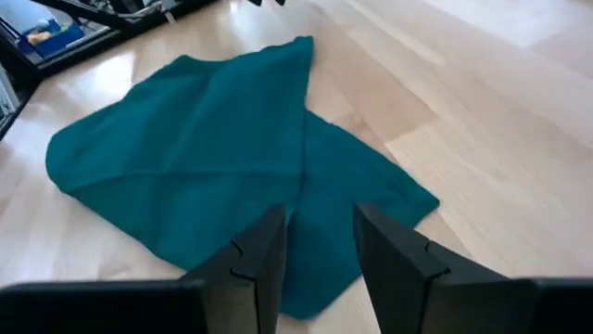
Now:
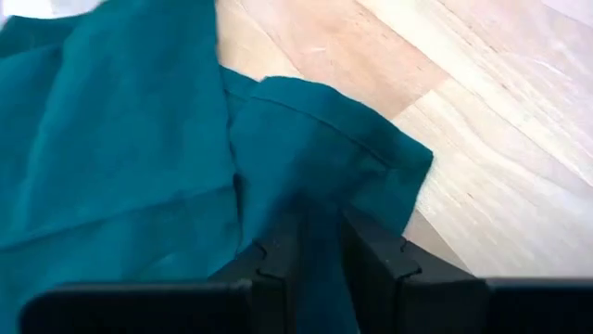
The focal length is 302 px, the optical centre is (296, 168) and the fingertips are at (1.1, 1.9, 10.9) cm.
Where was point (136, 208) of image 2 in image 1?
[239, 171]
